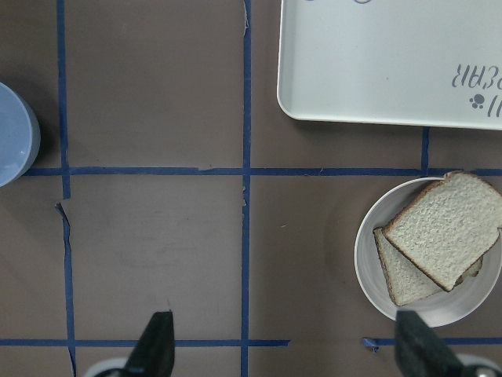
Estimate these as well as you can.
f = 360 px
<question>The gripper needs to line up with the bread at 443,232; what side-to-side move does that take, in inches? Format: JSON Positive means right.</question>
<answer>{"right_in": 8.9}</answer>
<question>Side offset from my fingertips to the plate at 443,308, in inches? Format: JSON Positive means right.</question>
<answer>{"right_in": 9.6}</answer>
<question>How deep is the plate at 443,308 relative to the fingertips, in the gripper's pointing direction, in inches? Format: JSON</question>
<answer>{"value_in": 12.7}</answer>
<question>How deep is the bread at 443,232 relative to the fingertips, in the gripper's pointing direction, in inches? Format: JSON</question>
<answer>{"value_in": 11.8}</answer>
